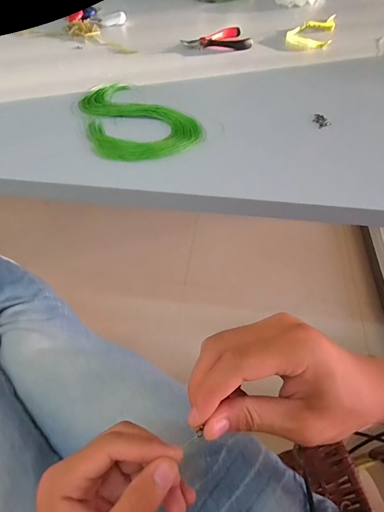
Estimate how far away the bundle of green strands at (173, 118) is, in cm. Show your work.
Edge pixels: (78, 101), (182, 151)
Physical size across the line of sight ≈ 14.9 cm
Size in pixels = sqrt((182 - 78)^2 + (151 - 101)^2) = 115 px
Focal length ≈ 340 px
Depth = focal length * physical size / size in pixels = 340 * 14.9 / 115 = 44.1 cm
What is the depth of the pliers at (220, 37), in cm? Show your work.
Edge pixels: (181, 39), (253, 42)
Physical size across the line of sight ≈ 12.9 cm
Size in pixels = sqrt((253 - 181)^2 + (42 - 39)^2) = 72 px
Depth = focal length * physical size / size in pixels = 340 * 12.9 / 72 = 60.9 cm
